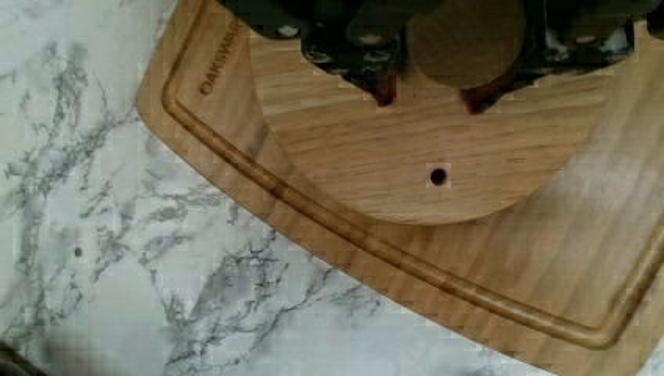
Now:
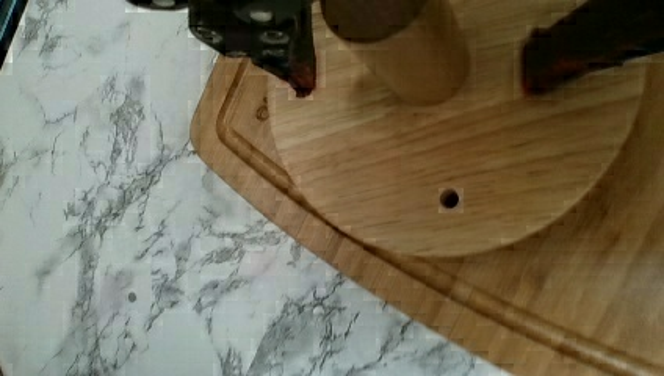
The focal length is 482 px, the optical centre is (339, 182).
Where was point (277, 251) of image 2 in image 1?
[218, 211]
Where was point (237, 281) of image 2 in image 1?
[180, 237]
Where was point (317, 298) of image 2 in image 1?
[253, 251]
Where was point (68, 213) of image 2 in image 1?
[8, 173]
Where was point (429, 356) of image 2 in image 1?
[345, 296]
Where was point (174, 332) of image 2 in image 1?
[120, 283]
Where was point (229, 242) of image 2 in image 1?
[172, 202]
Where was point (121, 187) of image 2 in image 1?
[65, 149]
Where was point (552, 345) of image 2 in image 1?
[437, 284]
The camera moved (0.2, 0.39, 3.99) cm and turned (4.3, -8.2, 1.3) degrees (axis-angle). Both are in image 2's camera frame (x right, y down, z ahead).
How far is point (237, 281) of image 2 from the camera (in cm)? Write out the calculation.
Same point in image 1: (180, 237)
Lens distortion: small
With the camera's turn undone = (180, 237) rotated by (-4.3, 8.2, -1.3) degrees = (254, 274)
Parallax in x = 254 - 237 = 17 px
Pixels from centre = 254 - 339 = -85 px
Depth = (focal length × move right - pixels from centre × move ahead) / parallax = (482 × 0.2 - (-85) × 3.99) / 17 = (96.4 - (-339.15)) / 17 = 435.55 / 17 = 25.6 cm
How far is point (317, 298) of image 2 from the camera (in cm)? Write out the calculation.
Same point in image 1: (253, 251)
Lens distortion: small
With the camera's turn undone = (253, 251) rotated by (-4.3, 8.2, -1.3) degrees = (324, 288)
Parallax in y = 288 - 298 = -10 px
Pixels from centre = 288 - 182 = 106 px
Depth = (focal length × move down - pixels from centre × move ahead) / parallax = (482 × 0.39 - 106 × 3.99) / (-10) = (187.98 - 422.94) / (-10) = -234.96 / (-10) = 23.5 cm
